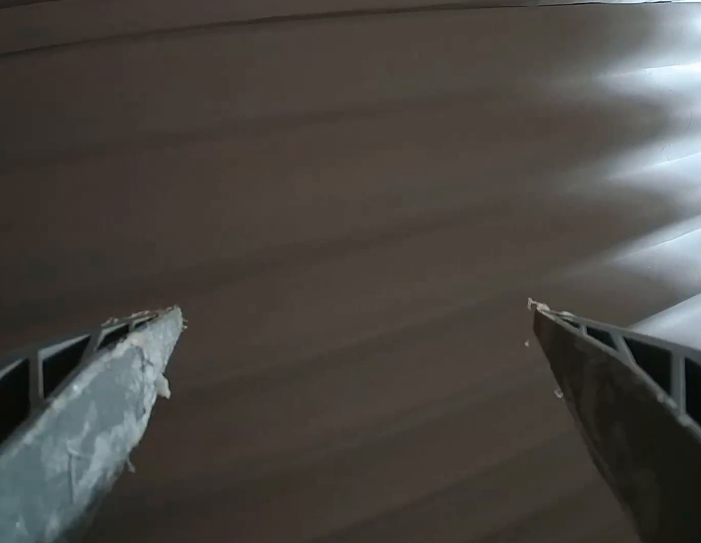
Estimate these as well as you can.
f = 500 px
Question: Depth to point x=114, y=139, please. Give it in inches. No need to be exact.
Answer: About 32 in.

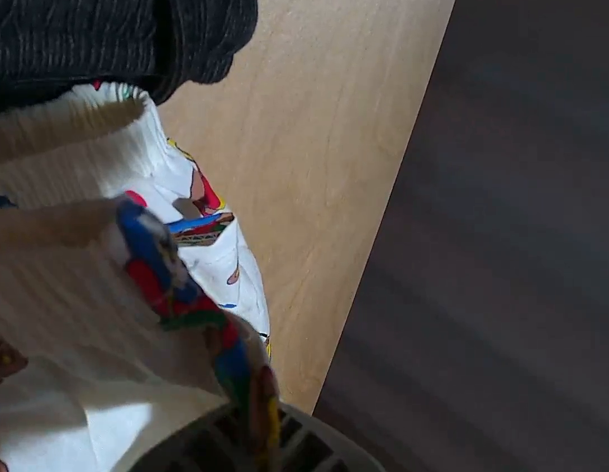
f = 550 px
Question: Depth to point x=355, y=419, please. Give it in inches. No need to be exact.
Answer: About 49 in.

